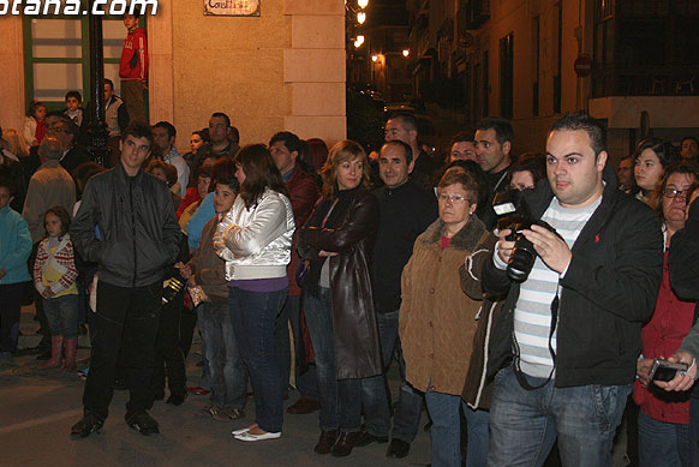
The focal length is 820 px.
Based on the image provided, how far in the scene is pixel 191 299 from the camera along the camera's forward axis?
7.08m

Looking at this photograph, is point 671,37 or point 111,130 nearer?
point 111,130

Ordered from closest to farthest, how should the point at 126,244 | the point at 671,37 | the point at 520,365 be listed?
1. the point at 520,365
2. the point at 126,244
3. the point at 671,37

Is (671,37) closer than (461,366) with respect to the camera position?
No

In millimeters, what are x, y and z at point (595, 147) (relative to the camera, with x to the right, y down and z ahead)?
(1082, -381, 3615)

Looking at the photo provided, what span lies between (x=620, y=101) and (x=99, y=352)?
20.5 meters

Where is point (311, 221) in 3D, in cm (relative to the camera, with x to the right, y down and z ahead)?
(-29, -9, 629)

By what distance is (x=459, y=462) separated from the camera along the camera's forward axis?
4921mm

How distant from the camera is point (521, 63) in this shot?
33.3 m

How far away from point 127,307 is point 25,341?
3315 millimetres

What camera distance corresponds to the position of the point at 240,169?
6.24m

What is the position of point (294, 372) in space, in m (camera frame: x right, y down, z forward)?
(-0.50, 1.28, 7.53)

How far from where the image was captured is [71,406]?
703 centimetres

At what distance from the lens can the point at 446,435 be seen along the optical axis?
4914mm

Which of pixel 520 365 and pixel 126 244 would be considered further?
pixel 126 244

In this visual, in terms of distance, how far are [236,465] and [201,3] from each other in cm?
817

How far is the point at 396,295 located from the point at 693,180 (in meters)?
2.24

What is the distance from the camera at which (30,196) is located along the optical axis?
29.1 feet

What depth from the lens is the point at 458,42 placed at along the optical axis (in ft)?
156

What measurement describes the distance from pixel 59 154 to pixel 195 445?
4.50m

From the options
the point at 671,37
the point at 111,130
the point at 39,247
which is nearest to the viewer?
the point at 39,247

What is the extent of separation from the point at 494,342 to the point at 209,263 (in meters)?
3.55

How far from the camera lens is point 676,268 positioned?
14.0 ft
